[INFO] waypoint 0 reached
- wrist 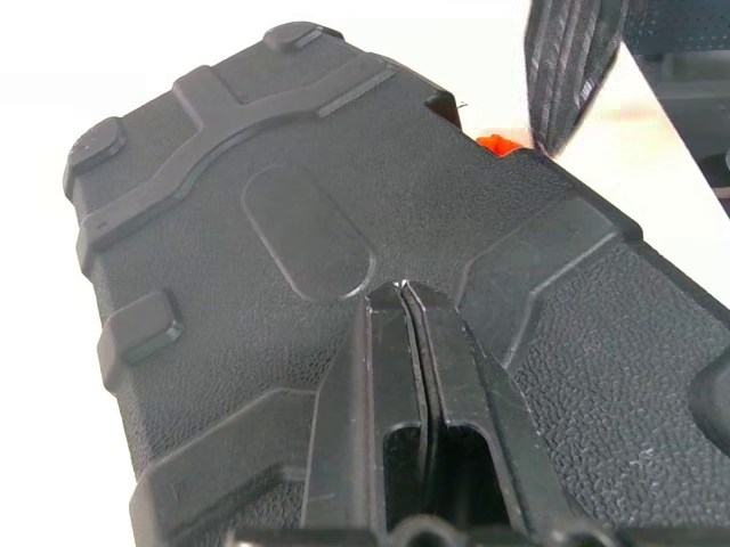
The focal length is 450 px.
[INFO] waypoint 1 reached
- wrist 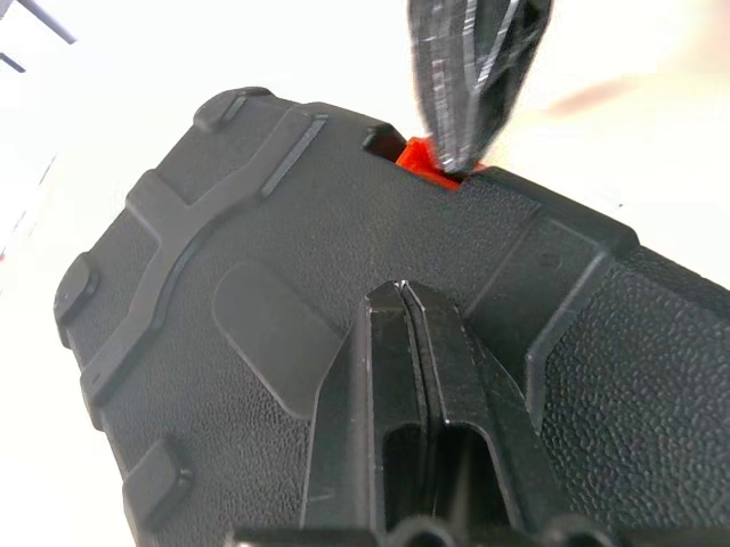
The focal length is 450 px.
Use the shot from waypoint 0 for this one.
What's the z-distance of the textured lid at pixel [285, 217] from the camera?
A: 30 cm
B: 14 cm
B
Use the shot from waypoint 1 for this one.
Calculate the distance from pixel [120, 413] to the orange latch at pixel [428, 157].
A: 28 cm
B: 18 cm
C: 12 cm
C
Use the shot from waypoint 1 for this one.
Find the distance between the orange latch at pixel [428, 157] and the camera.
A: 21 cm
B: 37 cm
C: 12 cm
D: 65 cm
C
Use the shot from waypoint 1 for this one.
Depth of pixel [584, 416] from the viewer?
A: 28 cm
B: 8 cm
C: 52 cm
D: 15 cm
B
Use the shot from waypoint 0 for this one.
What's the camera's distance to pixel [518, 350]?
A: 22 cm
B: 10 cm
B
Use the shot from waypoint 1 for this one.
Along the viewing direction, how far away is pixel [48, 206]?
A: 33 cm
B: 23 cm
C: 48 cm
A
